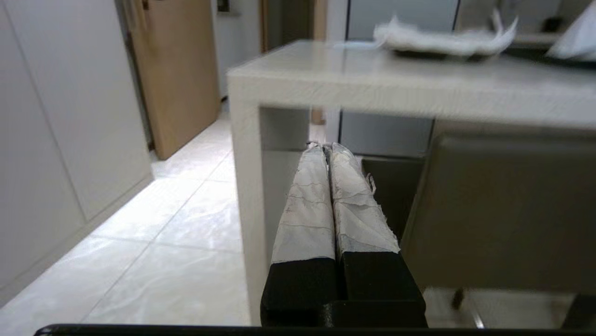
Looking at this photo, what's the depth of the spot at pixel <554, 322>? A rough figure will do. Write numbers in words.
one hundred three centimetres

Looking at this photo, what's the depth of the grey stool at <503, 210>? A rough figure will do. Write numbers in words.
forty-one centimetres

Looking at this photo, what's the depth of the spot at pixel <186, 38>? A rough figure will do. Write numbers in words.
two hundred twenty-seven centimetres

Looking at this photo, what's the depth of the spot at pixel <206, 202>? A rough figure will do. Write numbers in words.
one hundred sixty-seven centimetres

Looking at this photo, what's the depth of the spot at pixel <16, 246>? A rough figure will do. Write numbers in words.
one hundred thirteen centimetres

Looking at this photo, what's the depth of the spot at pixel <289, 57>? A rough figure will do. Write numbers in words.
forty-nine centimetres

At what distance from the camera does the spot at pixel <39, 88> appear? A rough figure will do. Write numbers in words.
one hundred seventeen centimetres

